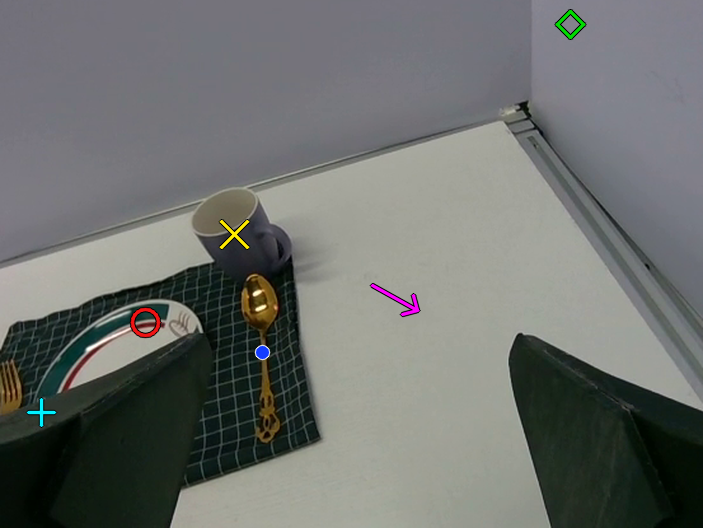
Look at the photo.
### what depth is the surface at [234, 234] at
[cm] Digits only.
52.8

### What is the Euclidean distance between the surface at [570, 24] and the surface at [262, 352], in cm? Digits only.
50.8

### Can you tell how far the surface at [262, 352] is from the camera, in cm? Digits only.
53.6

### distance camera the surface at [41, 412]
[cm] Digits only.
8.6

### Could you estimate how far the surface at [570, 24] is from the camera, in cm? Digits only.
57.2

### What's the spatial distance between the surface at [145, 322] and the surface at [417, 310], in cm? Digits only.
32.8

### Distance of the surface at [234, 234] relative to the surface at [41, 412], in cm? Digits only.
45.1

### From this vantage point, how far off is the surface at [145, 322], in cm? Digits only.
60.5

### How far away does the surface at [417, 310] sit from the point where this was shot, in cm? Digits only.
53.0

